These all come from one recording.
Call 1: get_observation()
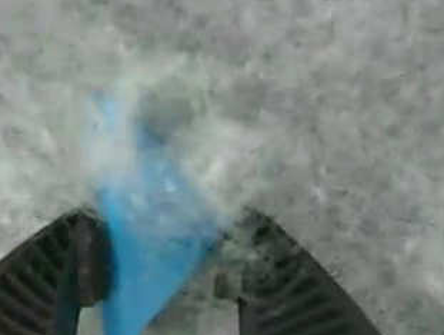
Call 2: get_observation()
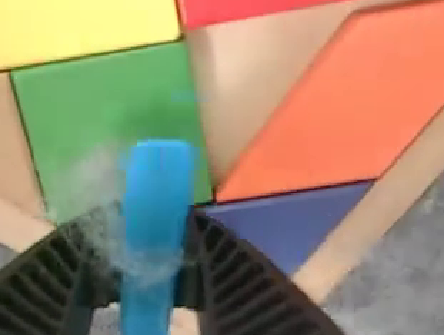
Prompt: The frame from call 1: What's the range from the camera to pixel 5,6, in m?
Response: about 0.108 m

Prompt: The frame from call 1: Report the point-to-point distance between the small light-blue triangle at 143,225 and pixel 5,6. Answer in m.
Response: about 0.046 m

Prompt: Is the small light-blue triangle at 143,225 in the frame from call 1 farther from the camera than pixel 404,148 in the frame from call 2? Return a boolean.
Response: false

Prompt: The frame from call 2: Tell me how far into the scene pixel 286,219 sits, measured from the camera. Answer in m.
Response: about 0.143 m

